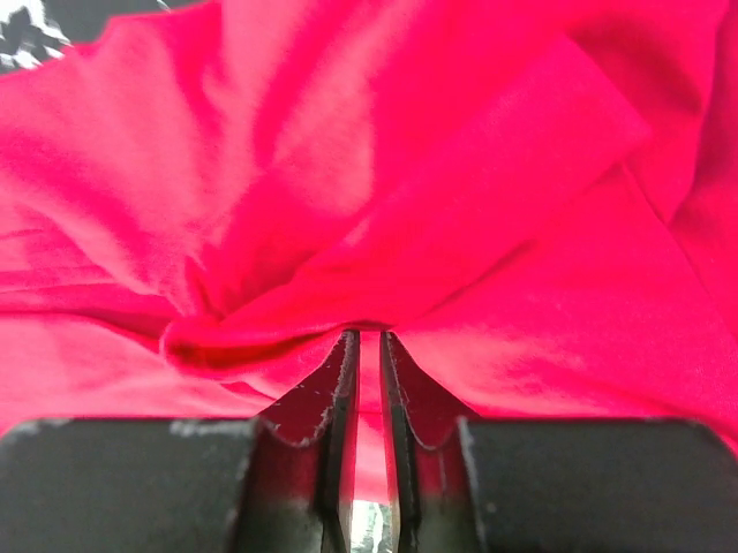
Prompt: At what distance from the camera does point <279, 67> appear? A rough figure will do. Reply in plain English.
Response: 147 mm from the camera.

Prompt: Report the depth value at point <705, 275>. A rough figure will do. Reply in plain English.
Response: Estimated at 137 mm.

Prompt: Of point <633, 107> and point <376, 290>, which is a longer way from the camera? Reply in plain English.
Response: Point <376, 290> sits farther back.

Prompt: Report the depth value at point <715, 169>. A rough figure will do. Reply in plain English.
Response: The camera is 127 mm from point <715, 169>.

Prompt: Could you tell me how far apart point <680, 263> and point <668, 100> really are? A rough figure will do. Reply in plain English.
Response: About 48 mm apart.

